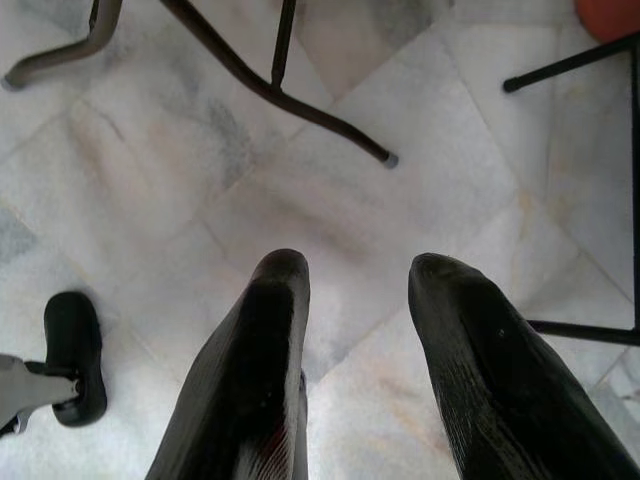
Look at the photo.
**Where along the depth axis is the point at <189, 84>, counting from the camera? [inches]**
26.4 in.

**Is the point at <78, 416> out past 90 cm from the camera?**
No.

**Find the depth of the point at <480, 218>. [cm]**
69.2 cm.

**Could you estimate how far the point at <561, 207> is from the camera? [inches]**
28.1 in.

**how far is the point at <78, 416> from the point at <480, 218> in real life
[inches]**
27.1 in.

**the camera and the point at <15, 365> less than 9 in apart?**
No.

